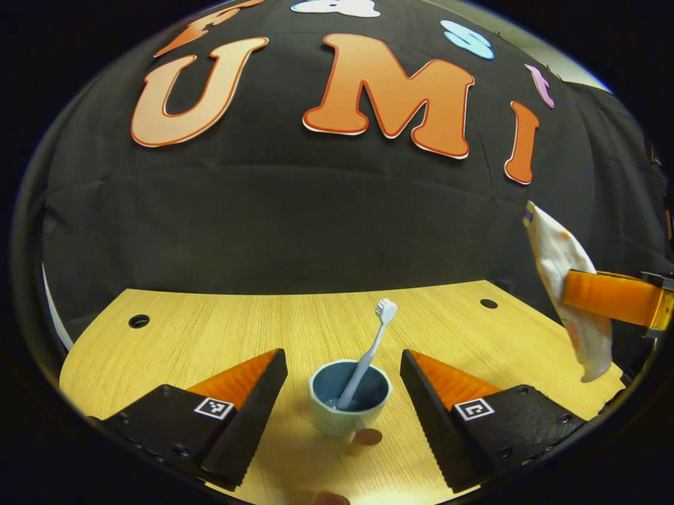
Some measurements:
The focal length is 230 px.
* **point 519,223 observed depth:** 24 inches
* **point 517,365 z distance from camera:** 11 inches
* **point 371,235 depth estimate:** 20 inches
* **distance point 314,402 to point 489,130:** 28 inches
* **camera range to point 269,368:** 4 inches
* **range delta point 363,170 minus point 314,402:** 10 inches
